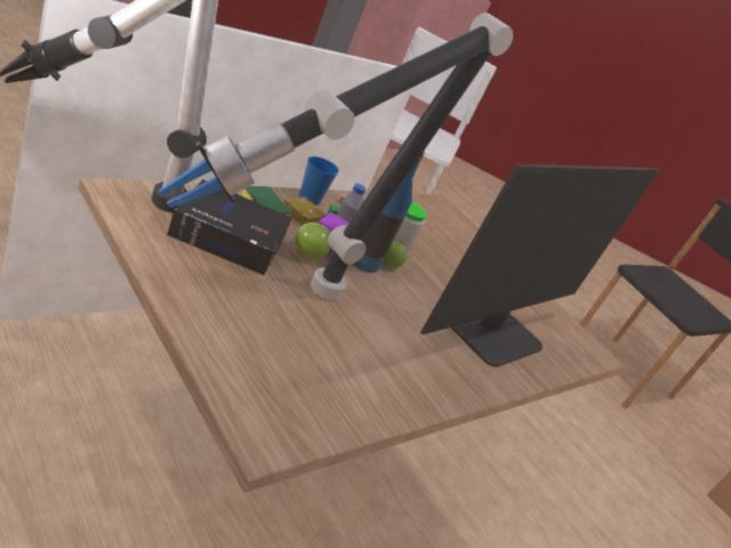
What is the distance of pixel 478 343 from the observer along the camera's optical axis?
1.440 m

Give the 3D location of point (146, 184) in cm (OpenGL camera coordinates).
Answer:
(-46.3, 19.0, -145.4)

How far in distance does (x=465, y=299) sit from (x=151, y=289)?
0.572m

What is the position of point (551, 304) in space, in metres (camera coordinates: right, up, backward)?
(0.495, -0.081, -1.757)

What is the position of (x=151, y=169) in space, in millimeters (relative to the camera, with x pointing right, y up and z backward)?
(-574, 281, -1841)

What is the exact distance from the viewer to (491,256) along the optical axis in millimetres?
1231

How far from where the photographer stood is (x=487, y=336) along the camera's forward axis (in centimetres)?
147.8

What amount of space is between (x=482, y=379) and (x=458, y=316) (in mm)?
147

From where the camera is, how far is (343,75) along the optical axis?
198.3 cm

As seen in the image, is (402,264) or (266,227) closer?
(266,227)

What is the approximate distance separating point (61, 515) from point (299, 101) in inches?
48.03

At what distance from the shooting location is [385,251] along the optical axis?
150.0 cm

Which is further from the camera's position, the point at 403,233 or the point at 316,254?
the point at 403,233

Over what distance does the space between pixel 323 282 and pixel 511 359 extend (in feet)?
1.455

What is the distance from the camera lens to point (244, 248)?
4.344 feet

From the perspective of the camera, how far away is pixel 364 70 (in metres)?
2.012

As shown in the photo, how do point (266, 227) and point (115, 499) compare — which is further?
point (115, 499)

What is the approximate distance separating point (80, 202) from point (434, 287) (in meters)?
0.952

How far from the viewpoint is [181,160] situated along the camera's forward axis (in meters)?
1.351

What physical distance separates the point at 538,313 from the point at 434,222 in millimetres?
402

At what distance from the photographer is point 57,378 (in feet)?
5.950
